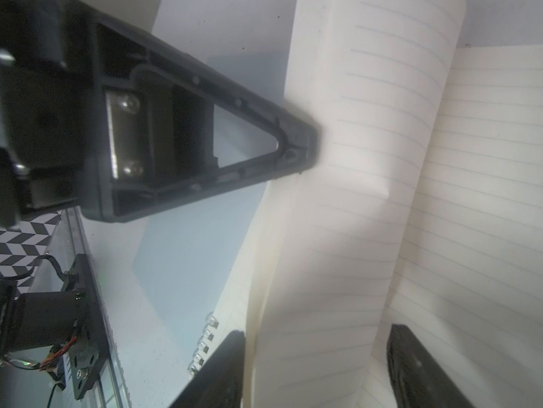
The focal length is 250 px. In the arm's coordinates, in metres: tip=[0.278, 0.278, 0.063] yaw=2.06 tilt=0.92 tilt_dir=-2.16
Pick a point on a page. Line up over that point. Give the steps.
Page: pixel (524, 213)
Going straight down, the gripper lands at: (348, 317)
Gap right in the image ≈ 0.081 m
Gap up in the image ≈ 0.043 m
Image right, in the arm's axes = (cos(yaw), sin(yaw)) = (cos(2.06), sin(2.06)) = (-0.470, 0.883)
Image up, in the arm's axes = (-sin(yaw), cos(yaw)) = (-0.883, -0.470)
Move = gap right × image right + gap up × image up = 0.081 × (-0.470, 0.883) + 0.043 × (-0.883, -0.470) = (-0.076, 0.051) m
Goal = tip + move = (0.278, 0.278) + (-0.076, 0.051) = (0.202, 0.329) m
Length of the move = √((-0.076)² + 0.051²) = 0.092 m
Already lined up (within 0.02 m)? 0.092 ≥ 0.02, so no
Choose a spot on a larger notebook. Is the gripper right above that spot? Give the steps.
Larger notebook: pixel (455, 224)
Going straight down, the gripper lands at: (348, 317)
Gap right in the image ≈ 0.056 m
Gap up in the image ≈ 0.042 m
Image right, in the arm's axes = (cos(yaw), sin(yaw)) = (cos(2.06), sin(2.06)) = (-0.470, 0.883)
Image up, in the arm's axes = (-sin(yaw), cos(yaw)) = (-0.883, -0.470)
Move = gap right × image right + gap up × image up = 0.056 × (-0.470, 0.883) + 0.042 × (-0.883, -0.470) = (-0.063, 0.030) m
Goal = tip + move = (0.278, 0.278) + (-0.063, 0.030) = (0.215, 0.308) m
Length of the move = √((-0.063)² + 0.030²) = 0.070 m
Lined up (within 0.02 m)? 0.070 ≥ 0.02, so no
